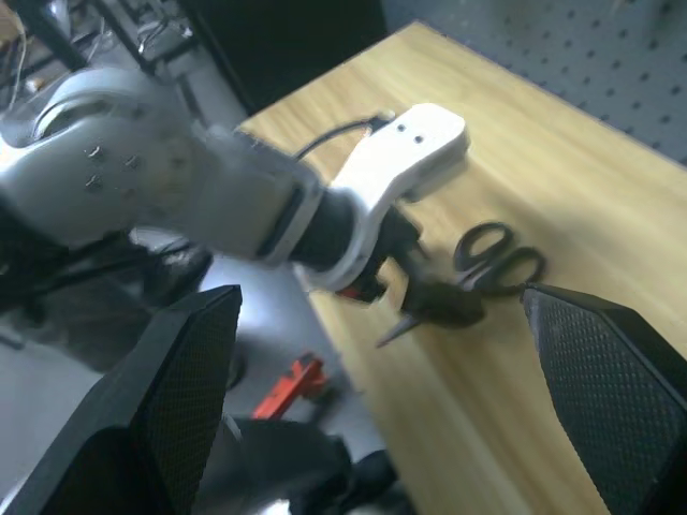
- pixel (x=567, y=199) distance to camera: 35.0 cm
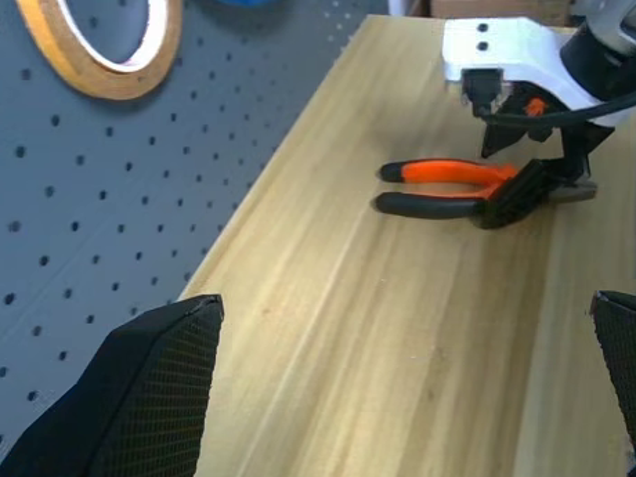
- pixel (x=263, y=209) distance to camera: 43.1 cm
